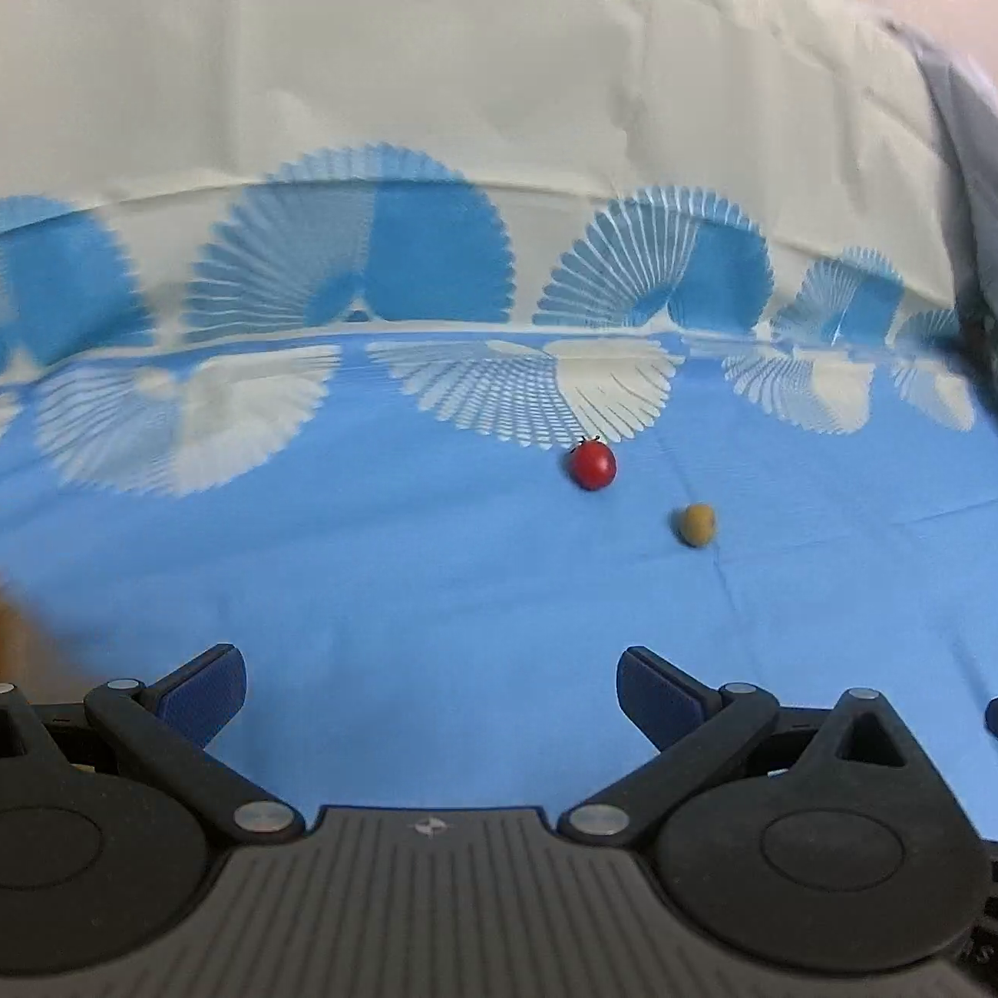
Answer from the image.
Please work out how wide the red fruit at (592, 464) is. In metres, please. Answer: 0.035 m
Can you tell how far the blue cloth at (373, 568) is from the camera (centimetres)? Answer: 33.5 cm
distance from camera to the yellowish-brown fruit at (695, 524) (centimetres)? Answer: 35.5 cm
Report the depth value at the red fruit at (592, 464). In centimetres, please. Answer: 37.5 cm
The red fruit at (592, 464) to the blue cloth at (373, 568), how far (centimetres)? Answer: 16.1 cm
